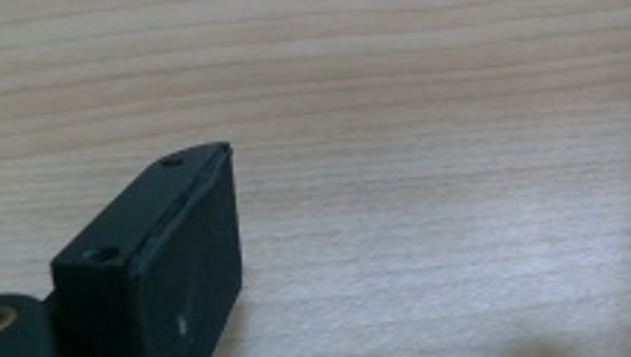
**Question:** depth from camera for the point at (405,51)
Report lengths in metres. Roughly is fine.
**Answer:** about 0.15 m

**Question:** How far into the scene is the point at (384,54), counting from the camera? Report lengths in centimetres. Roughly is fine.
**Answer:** about 15 cm

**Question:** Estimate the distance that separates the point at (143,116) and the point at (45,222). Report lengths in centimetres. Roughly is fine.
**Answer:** about 3 cm

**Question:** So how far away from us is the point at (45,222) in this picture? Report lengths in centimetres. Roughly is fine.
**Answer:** about 12 cm

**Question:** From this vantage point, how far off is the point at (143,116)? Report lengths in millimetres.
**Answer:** about 136 mm

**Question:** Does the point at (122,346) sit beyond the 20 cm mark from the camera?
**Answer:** nope

